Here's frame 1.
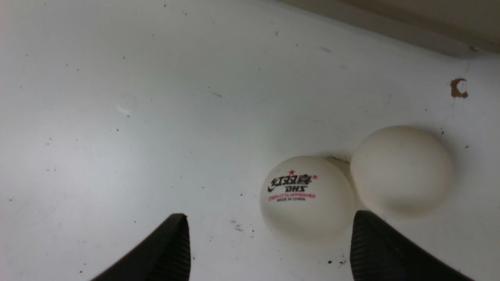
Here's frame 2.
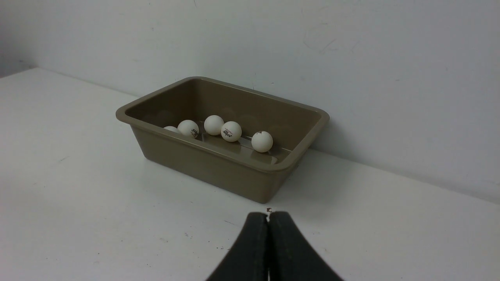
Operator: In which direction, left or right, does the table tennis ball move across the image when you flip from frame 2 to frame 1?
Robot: Right.
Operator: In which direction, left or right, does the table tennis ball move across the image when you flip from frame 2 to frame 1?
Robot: Right.
